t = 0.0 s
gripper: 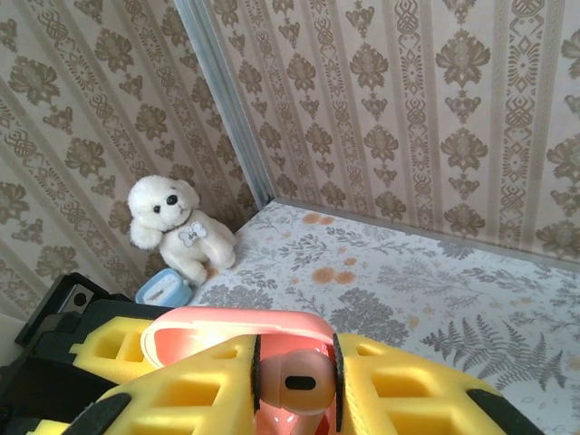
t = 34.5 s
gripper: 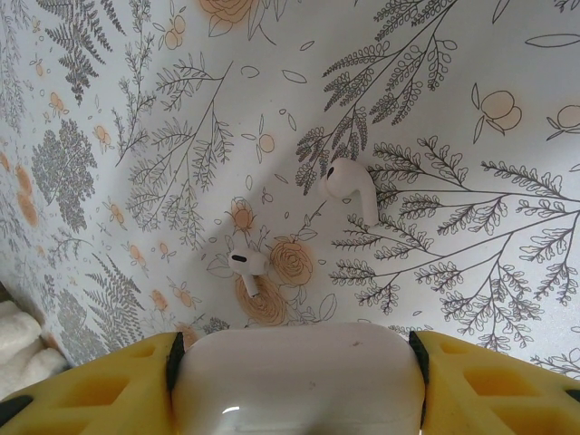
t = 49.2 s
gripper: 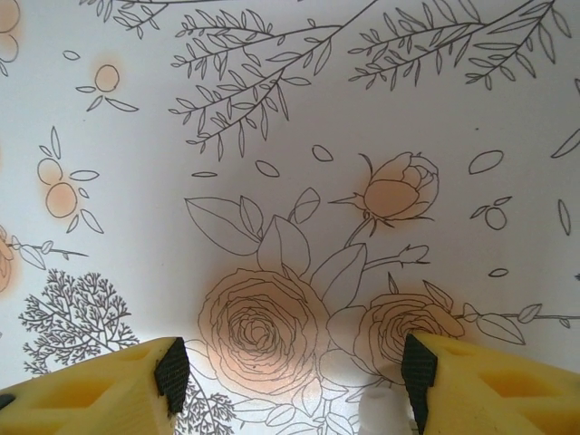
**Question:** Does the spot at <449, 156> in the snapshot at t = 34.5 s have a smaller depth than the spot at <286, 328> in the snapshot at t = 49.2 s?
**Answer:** No.

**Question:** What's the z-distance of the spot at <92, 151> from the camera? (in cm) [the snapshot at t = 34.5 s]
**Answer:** Approx. 26.8cm.

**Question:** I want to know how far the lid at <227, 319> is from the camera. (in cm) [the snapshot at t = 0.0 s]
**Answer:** Approx. 10.0cm.

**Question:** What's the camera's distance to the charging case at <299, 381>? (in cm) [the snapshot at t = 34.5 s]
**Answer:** Approx. 8.0cm.

